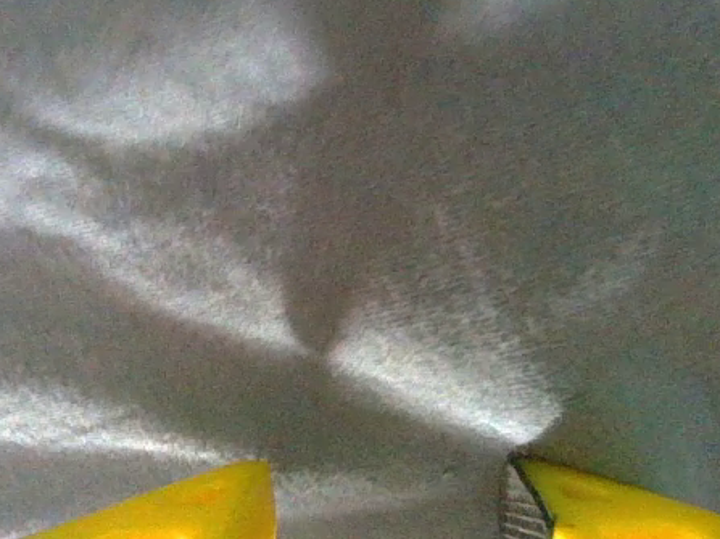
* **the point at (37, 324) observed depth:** 3.9 in
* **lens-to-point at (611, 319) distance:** 3.0 in
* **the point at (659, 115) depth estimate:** 2.6 in
